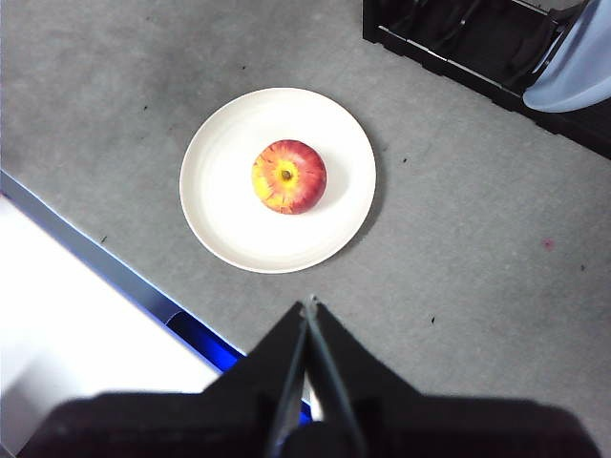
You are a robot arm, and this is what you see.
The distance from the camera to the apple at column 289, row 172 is 39.6 centimetres.
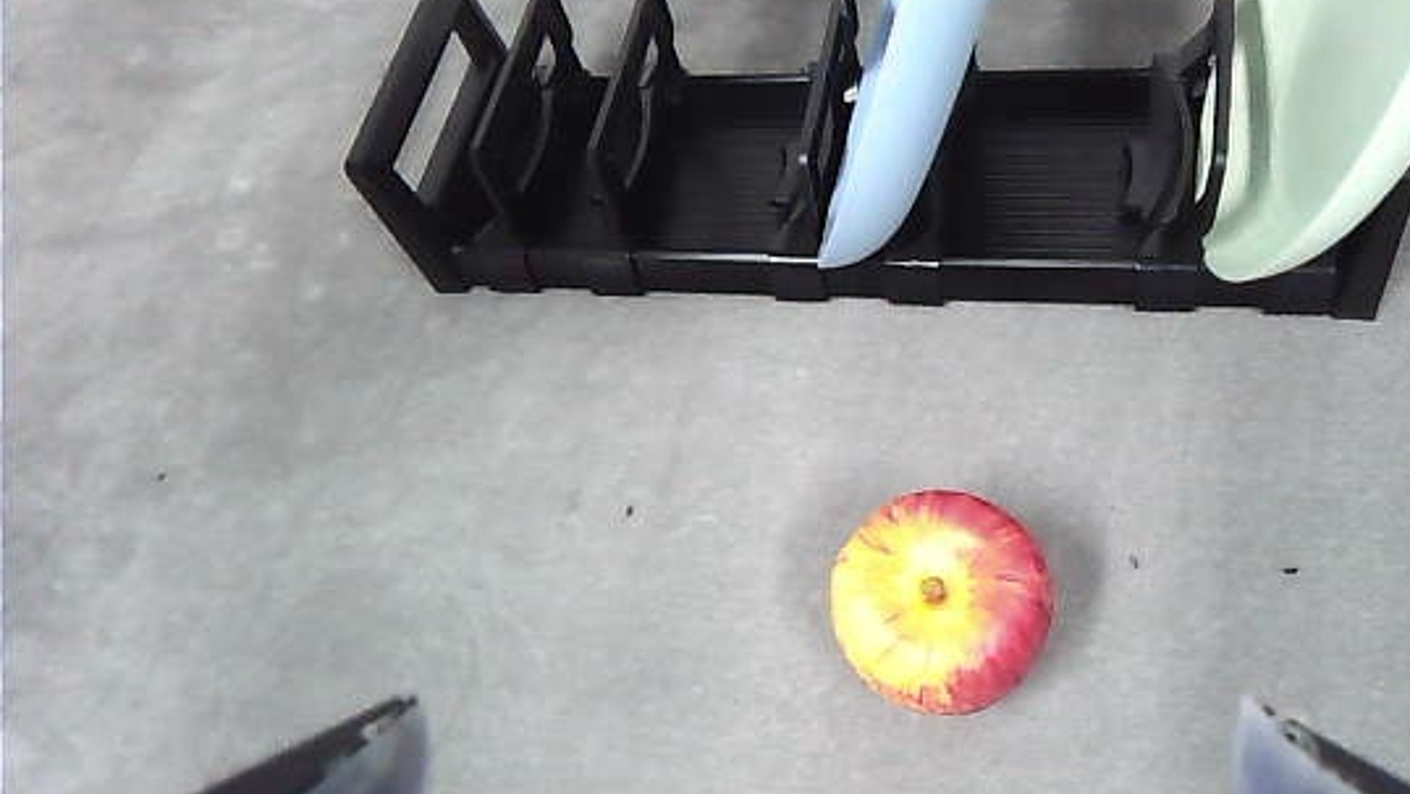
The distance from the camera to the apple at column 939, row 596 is 36.7 centimetres.
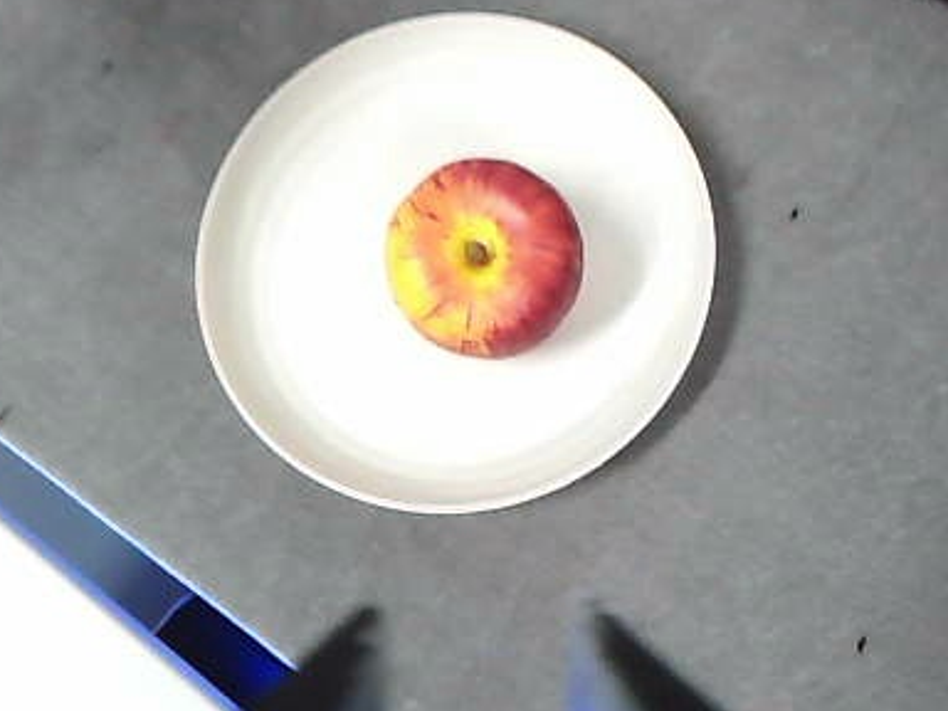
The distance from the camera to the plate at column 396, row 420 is 42.9 centimetres.
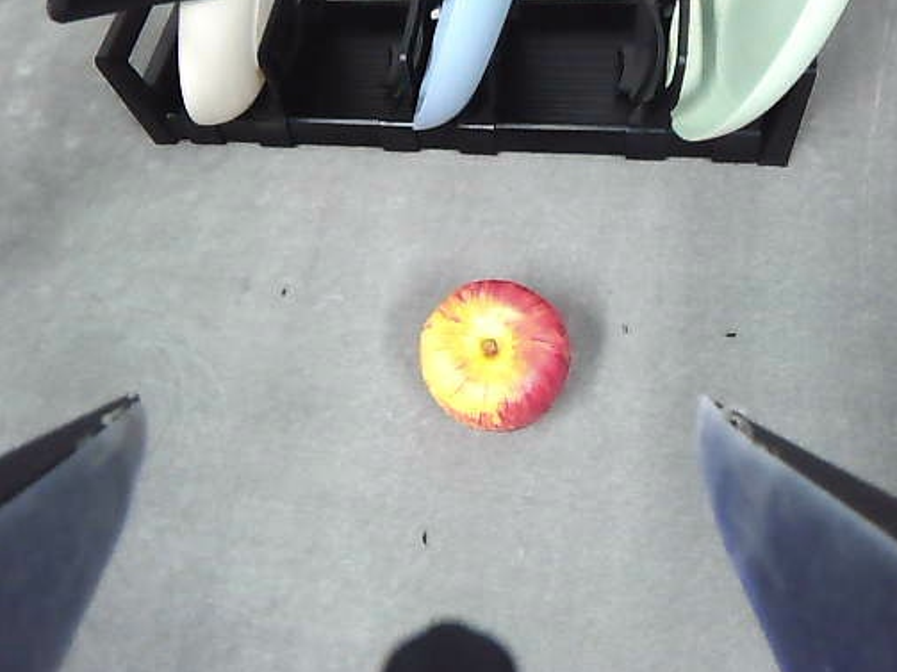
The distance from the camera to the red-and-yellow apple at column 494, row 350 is 36.9 centimetres.
